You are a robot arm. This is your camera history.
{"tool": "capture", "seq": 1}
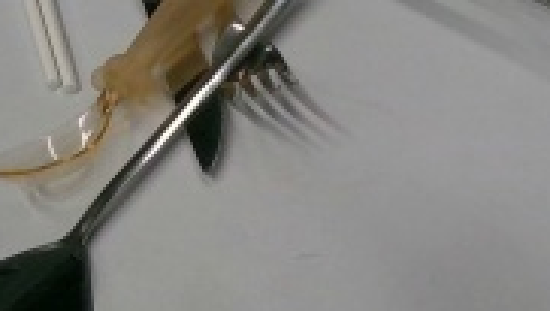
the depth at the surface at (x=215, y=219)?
Around 185 millimeters
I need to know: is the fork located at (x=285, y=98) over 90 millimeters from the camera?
Yes
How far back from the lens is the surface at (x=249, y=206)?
Around 185 millimeters
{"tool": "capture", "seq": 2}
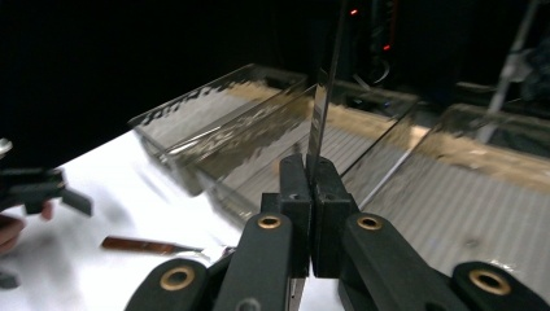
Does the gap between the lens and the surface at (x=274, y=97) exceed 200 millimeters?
Yes
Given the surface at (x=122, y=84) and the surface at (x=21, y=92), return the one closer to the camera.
The surface at (x=21, y=92)
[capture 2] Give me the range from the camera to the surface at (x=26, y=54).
Around 758 millimeters
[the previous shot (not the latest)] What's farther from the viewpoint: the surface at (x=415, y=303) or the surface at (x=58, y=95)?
The surface at (x=58, y=95)
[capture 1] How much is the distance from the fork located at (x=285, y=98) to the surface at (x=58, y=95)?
Around 84 millimeters
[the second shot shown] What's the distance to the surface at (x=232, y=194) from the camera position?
Around 278 millimeters
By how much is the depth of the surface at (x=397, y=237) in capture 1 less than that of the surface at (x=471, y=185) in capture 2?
165 millimeters
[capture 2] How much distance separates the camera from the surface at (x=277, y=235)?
Around 65 millimeters
